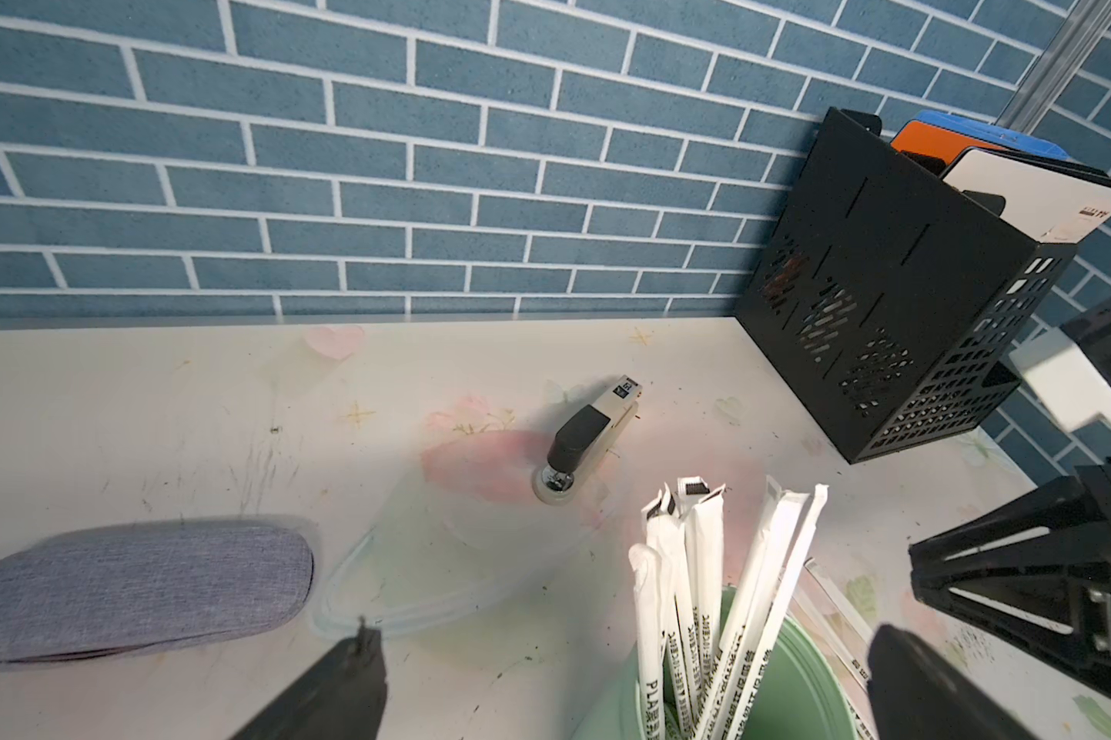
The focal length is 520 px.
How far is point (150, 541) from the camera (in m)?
0.321
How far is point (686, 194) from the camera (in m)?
0.595
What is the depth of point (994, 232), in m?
0.422
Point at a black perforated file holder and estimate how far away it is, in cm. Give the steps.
Pixel: (895, 291)
Edge pixels: (831, 441), (951, 188)
Size in pixels = √((951 - 831)² + (441 - 188)²) = 280 px
Real size ≈ 27.2 cm
Distance from the camera = focal length · real size / size in pixels = 520 · 27.2 / 280 = 50.5 cm
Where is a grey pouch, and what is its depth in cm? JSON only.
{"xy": [140, 589], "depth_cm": 29.7}
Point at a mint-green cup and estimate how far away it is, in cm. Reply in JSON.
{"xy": [797, 733], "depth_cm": 24.0}
